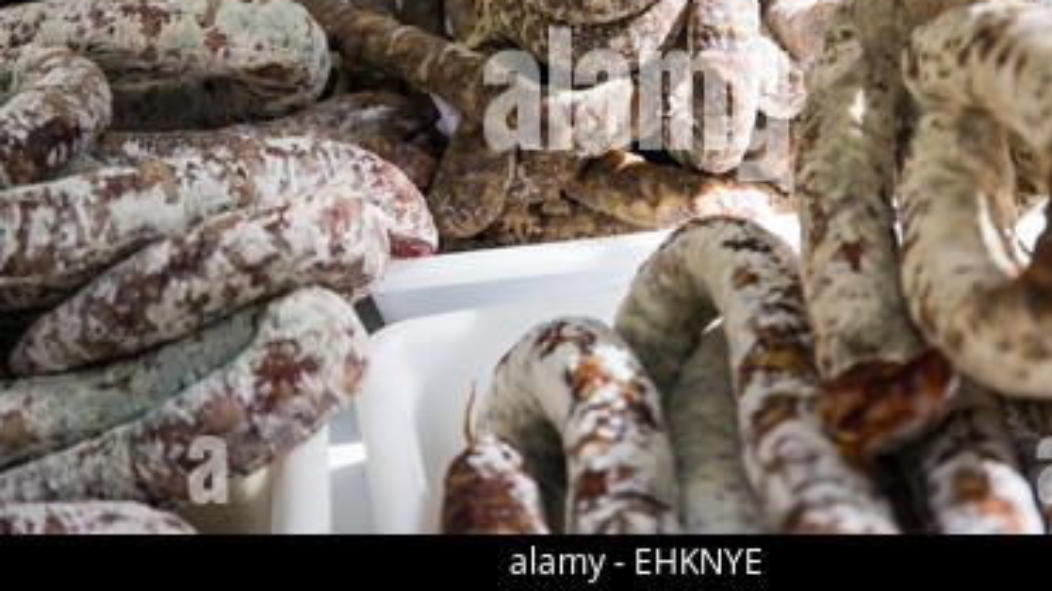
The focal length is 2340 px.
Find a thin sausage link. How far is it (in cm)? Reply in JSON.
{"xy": [756, 366], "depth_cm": 73.9}
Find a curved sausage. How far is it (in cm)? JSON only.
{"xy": [863, 171], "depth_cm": 76.3}
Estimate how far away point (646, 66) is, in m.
0.95
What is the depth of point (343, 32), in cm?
101.8
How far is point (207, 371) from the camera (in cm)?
79.3
